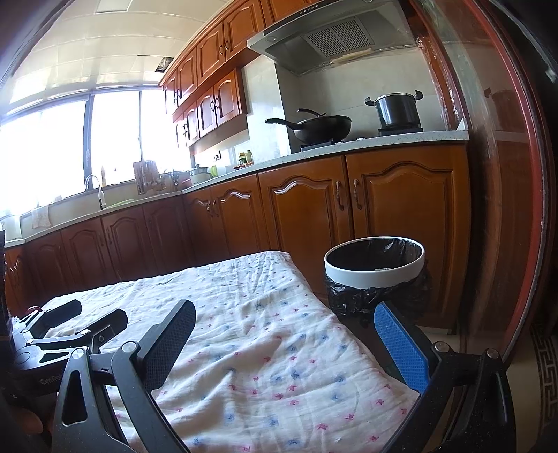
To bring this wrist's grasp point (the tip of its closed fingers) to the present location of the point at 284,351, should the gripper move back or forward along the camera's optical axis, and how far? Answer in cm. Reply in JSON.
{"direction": "forward", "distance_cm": 9.2}

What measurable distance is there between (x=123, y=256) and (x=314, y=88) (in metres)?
1.86

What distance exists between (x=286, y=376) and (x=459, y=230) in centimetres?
70.4

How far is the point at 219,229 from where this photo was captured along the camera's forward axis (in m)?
1.40

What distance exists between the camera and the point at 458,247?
55.2 centimetres

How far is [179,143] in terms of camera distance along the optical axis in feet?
6.69

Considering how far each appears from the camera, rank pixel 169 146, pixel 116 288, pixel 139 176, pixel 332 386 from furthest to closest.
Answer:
pixel 169 146
pixel 139 176
pixel 116 288
pixel 332 386

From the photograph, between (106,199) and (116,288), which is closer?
(116,288)

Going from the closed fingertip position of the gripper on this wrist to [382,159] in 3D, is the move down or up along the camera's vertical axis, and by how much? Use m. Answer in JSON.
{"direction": "up", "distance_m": 0.310}

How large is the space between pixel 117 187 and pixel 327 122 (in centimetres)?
193.3

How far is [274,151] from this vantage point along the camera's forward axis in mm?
1316

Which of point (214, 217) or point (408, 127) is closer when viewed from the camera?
point (408, 127)

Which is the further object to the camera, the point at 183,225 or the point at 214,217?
the point at 183,225

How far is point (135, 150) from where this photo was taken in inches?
72.20

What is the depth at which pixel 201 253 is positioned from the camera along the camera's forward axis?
5.523 ft

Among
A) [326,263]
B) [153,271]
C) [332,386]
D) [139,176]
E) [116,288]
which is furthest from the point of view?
[139,176]

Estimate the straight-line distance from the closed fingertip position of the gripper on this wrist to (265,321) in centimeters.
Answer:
17.7

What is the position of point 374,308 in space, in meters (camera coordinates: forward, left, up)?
(0.308, -0.145, -0.112)

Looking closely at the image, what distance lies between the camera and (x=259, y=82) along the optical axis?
119.6 cm

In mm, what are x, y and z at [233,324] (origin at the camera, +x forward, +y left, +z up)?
(290, 72, -125)

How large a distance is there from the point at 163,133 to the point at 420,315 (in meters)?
2.77

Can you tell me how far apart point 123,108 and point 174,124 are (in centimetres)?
74.3

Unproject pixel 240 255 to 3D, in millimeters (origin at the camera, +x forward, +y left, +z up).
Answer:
(1331, 269, -104)

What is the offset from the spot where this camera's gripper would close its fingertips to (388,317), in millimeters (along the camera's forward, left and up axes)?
(-38, -51, -2)

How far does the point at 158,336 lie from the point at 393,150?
0.76 m

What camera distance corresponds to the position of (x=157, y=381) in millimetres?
60

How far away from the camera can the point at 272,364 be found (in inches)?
8.04
